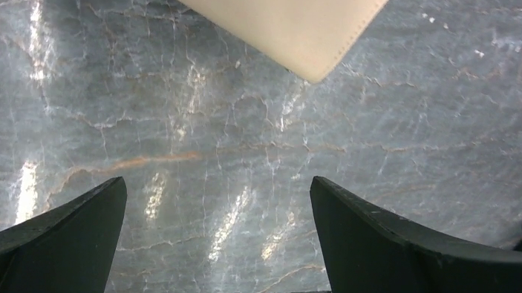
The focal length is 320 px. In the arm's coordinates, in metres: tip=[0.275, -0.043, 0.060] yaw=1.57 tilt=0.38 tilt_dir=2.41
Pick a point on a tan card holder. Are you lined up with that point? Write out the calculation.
Tan card holder: pixel (298, 9)
Where the gripper would land: (195, 126)
Offset right in the picture ≈ 0.048 m
Offset up in the picture ≈ 0.067 m
Picture right, in the arm's axes = (cos(yaw), sin(yaw)) = (cos(1.57), sin(1.57)) = (0.001, 1.000)
Picture up, in the arm's axes = (-sin(yaw), cos(yaw)) = (-1.000, 0.001)
Move = offset right × picture right + offset up × picture up = 0.048 × (0.001, 1.000) + 0.067 × (-1.000, 0.001) = (-0.067, 0.048) m
Goal = tip + move = (0.275, -0.043) + (-0.067, 0.048) = (0.208, 0.005) m
Length of the move = √((-0.067)² + 0.048²) = 0.082 m
Lined up (within 0.02 m)? 0.082 ≥ 0.02, so no
